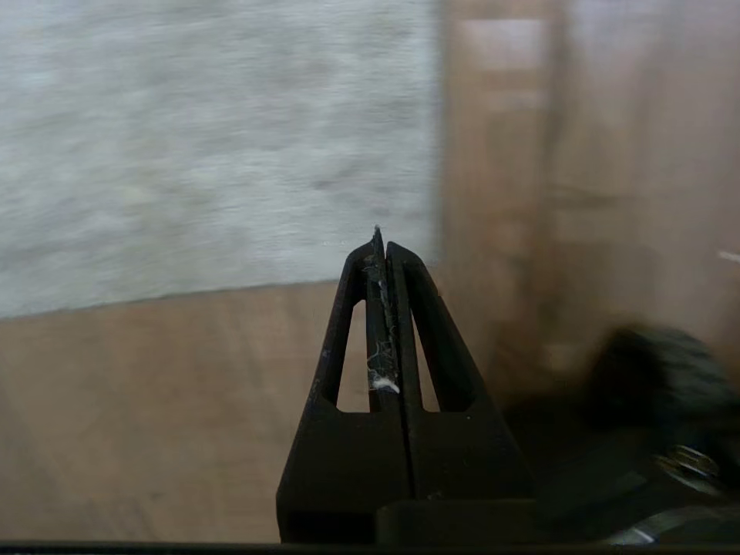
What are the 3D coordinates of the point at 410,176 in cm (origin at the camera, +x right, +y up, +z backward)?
(3.5, 9.0, -45.2)

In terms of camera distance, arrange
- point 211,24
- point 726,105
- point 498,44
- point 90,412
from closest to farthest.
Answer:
point 211,24, point 498,44, point 726,105, point 90,412

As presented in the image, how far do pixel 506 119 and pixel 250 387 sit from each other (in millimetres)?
384

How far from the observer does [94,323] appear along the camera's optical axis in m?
0.498

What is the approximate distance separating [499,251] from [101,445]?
0.516 m

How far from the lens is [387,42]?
40.4cm

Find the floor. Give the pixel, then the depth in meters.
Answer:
(78, 417), 0.558 meters

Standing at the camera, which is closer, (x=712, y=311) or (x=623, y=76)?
(x=623, y=76)

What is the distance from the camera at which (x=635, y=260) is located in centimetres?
53.0

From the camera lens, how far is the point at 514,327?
55.2 cm

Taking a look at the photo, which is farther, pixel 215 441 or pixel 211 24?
pixel 215 441

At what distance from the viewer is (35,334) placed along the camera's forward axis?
501 millimetres

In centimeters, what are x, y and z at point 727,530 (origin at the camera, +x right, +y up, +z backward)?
(22.9, -16.3, -32.8)

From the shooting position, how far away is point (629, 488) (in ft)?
1.175

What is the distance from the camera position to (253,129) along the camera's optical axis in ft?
1.379

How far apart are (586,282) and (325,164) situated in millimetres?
303

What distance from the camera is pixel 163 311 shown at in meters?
0.498

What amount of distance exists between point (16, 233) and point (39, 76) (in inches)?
5.85
